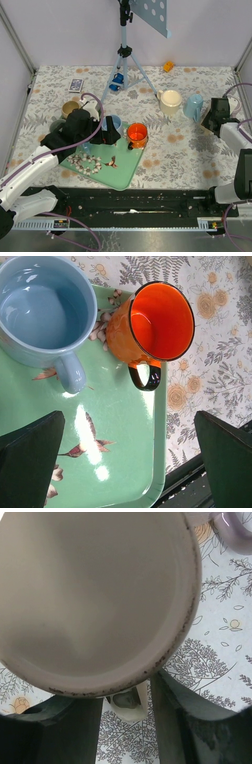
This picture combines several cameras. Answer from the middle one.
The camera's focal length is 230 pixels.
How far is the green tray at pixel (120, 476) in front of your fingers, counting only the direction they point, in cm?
2.3 cm
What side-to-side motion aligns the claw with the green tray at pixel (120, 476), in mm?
left 17 mm
